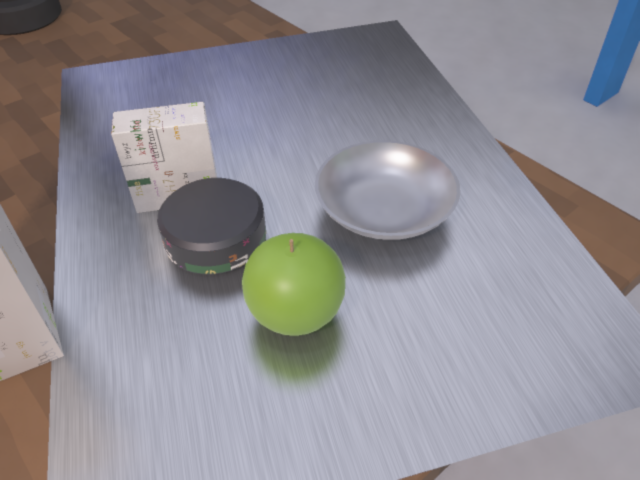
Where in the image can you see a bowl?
[387,189]

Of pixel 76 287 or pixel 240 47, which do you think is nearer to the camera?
pixel 76 287

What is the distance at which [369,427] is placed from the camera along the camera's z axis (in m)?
0.378

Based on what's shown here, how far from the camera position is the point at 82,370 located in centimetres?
40.9

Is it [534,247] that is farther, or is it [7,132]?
[7,132]

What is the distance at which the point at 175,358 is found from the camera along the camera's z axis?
1.361 ft

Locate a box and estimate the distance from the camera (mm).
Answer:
(162,150), 477 mm

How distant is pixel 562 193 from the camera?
0.531 metres

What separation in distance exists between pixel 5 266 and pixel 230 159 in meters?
0.262

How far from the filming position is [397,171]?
1.777 feet

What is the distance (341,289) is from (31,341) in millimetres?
210

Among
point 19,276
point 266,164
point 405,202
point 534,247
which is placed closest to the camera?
point 19,276

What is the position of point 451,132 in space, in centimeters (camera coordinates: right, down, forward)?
(13.3, -10.9, 59.6)

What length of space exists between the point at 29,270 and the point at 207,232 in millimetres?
126

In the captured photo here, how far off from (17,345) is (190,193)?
17.1 centimetres

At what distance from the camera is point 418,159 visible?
21.09 inches

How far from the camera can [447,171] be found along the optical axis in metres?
0.514

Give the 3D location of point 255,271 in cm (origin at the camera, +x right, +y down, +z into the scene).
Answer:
(-4.3, 2.1, 39.3)

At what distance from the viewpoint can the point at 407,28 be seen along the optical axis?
2.041 metres
